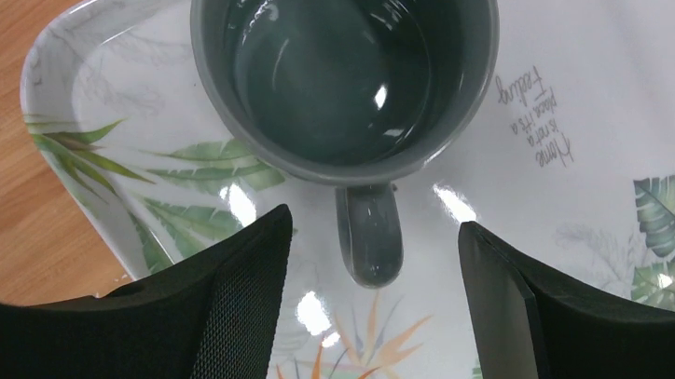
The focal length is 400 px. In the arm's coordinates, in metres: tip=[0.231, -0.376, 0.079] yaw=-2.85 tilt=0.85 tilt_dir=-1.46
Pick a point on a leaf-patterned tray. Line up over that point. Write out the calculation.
Leaf-patterned tray: pixel (603, 162)
Spot straight below the gripper: (374, 228)
Offset right in the picture ≈ 0.145 m
Offset up in the picture ≈ 0.027 m
Picture right, in the arm's axes = (cos(yaw), sin(yaw)) = (cos(-2.85), sin(-2.85)) = (-0.958, -0.287)
Picture up, in the arm's axes = (-sin(yaw), cos(yaw)) = (0.287, -0.958)
Move = offset right · picture right + offset up · picture up = 0.145 · (-0.958, -0.287) + 0.027 · (0.287, -0.958) = (-0.131, -0.067) m
New position = tip + move = (0.231, -0.376) + (-0.131, -0.067) = (0.100, -0.443) m
Length of the move = √((-0.131)² + (-0.067)²) = 0.147 m
Lined up already (within 0.02 m)? 0.147 ≥ 0.02, so no
